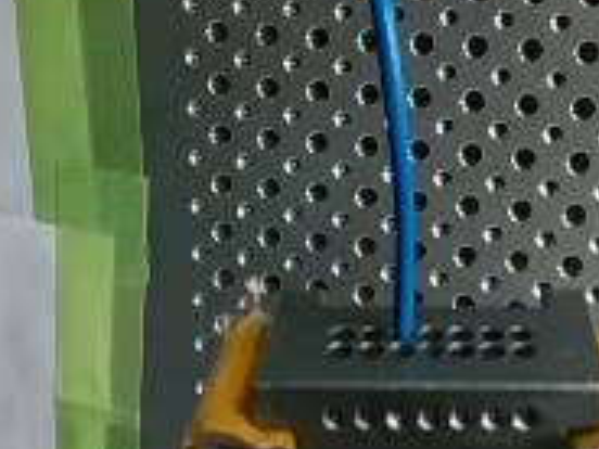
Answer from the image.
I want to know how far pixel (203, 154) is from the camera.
0.397m.
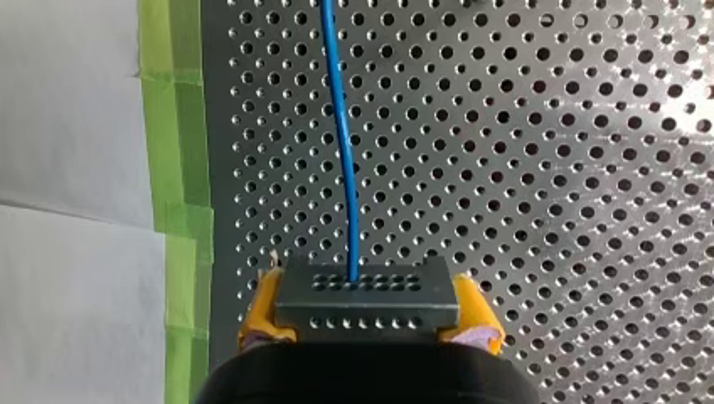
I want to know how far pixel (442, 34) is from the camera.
0.332m.
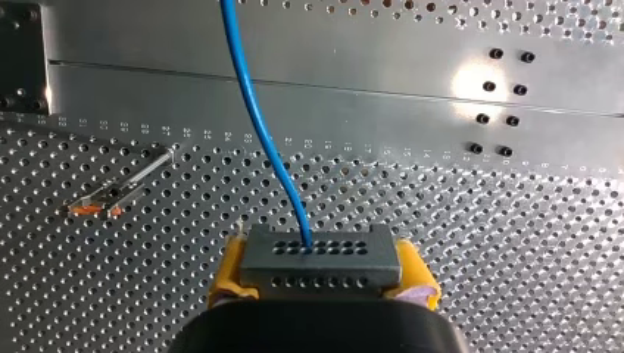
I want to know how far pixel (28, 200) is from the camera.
0.458m.
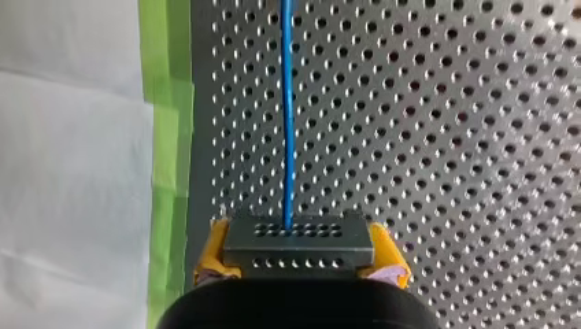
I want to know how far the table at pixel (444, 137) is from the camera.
0.338m.
